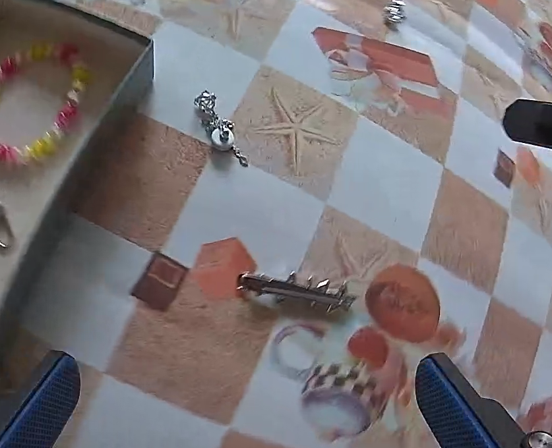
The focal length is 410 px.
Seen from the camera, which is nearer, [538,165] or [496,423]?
[496,423]

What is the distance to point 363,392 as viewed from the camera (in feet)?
0.682

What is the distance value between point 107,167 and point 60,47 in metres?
0.079

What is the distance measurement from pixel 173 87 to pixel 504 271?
246 mm

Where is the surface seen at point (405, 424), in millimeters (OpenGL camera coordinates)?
(78, -117, -211)

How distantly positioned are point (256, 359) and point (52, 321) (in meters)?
0.105

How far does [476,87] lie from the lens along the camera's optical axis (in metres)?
0.281

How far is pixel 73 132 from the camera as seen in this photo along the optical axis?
0.190 metres

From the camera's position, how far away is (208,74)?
22.3 cm

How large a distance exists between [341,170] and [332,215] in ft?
0.092

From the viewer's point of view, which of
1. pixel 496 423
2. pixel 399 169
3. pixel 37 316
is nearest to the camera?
pixel 496 423

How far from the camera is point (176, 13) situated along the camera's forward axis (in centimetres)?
22.7

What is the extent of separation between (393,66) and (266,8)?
95 mm

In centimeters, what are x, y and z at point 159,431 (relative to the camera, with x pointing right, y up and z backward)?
(-5.6, -10.2, -17.6)

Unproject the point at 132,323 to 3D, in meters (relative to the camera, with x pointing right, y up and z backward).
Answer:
(-0.070, -0.049, -0.185)

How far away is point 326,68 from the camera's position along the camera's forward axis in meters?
0.245

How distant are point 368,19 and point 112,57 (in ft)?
0.593

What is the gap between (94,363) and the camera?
6.91 inches

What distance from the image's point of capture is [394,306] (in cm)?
22.4

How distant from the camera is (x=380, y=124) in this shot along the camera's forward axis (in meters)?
0.246

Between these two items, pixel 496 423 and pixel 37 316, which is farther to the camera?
pixel 37 316

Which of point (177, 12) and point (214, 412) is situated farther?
point (177, 12)

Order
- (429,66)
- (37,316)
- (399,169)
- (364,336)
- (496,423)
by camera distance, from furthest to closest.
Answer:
(429,66)
(399,169)
(364,336)
(37,316)
(496,423)
